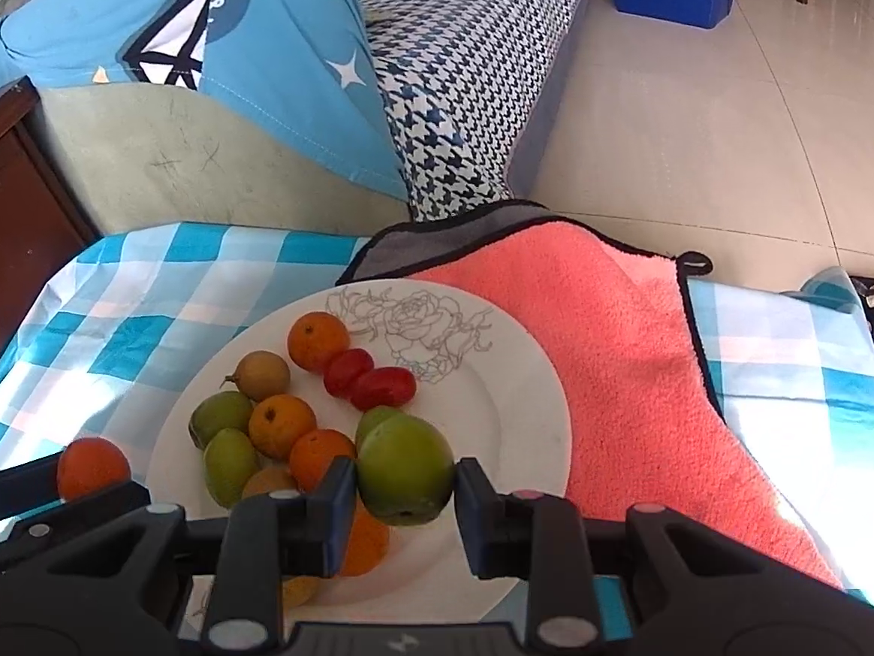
width of the orange at 319,337 ... 0.031 m
Euclidean the plate at 490,388–the pink towel at 611,323 ... 0.062 m
